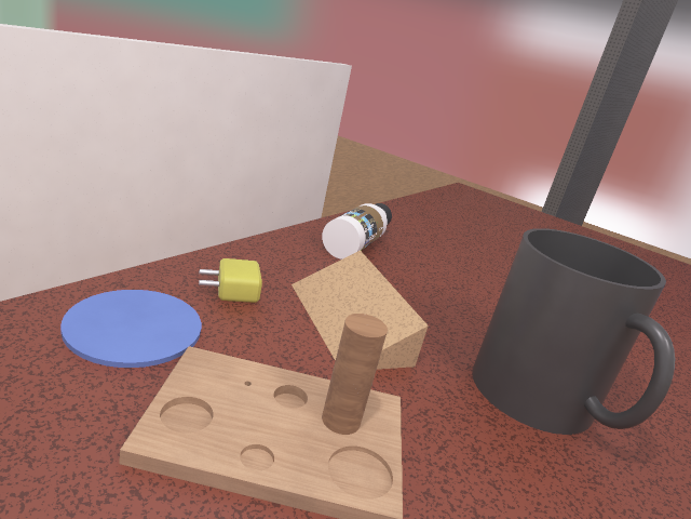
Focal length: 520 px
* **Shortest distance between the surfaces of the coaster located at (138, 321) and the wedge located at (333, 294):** 0.090m
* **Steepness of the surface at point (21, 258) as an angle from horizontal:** 90°
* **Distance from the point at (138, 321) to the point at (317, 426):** 0.155m
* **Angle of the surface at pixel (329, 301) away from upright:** 59°
